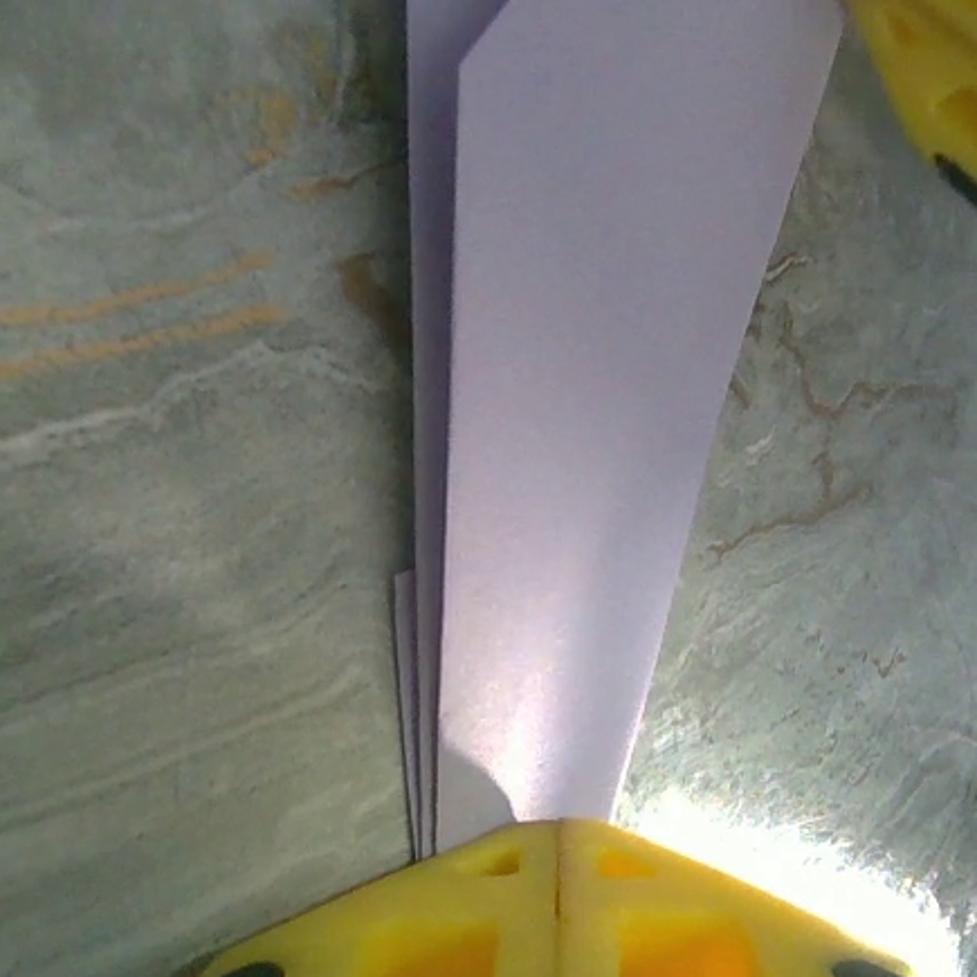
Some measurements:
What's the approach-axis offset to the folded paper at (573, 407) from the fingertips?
Approx. 1.4 cm.
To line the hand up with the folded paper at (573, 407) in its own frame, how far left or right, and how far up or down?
Right by 0.2 cm and up by 4.6 cm.
